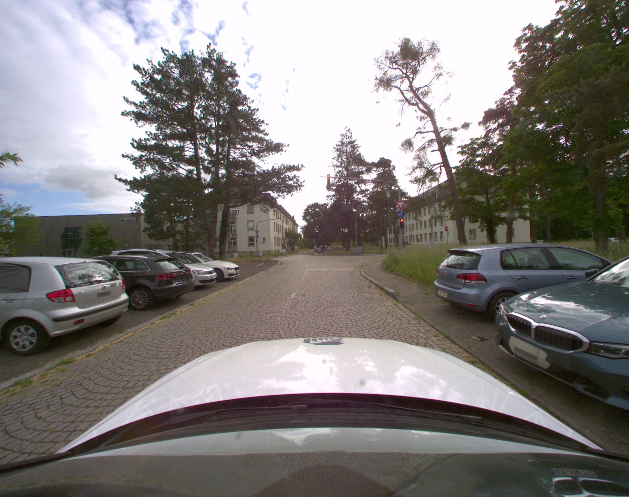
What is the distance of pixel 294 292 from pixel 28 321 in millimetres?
5824

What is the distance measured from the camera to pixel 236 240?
53369mm

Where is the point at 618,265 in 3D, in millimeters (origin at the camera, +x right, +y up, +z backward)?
(4183, -226, -3237)

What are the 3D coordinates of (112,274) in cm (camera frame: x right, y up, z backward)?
(-423, -54, -520)

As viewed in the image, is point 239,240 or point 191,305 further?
point 239,240

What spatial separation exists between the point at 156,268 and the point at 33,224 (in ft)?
140

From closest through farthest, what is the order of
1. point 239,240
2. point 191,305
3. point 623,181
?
point 191,305 → point 623,181 → point 239,240

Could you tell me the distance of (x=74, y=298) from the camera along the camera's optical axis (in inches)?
164

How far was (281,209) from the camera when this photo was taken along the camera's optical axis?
66288 mm

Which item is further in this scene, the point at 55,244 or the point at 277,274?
the point at 55,244

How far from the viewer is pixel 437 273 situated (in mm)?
5684

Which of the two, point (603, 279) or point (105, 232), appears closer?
point (603, 279)

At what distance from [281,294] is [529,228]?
64.7 m

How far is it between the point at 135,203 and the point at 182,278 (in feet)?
76.5

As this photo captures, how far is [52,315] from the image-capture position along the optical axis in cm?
396

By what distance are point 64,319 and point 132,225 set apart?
61.6m

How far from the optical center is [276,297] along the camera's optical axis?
756cm

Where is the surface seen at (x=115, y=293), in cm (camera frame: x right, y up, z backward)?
(-401, -89, -500)

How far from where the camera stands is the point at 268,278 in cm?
1296

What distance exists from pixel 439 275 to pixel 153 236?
50.2 meters

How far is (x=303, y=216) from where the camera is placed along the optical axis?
2447 inches

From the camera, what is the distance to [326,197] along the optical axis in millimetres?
48319

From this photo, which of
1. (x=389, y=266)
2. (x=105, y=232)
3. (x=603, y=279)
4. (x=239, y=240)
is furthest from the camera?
(x=239, y=240)
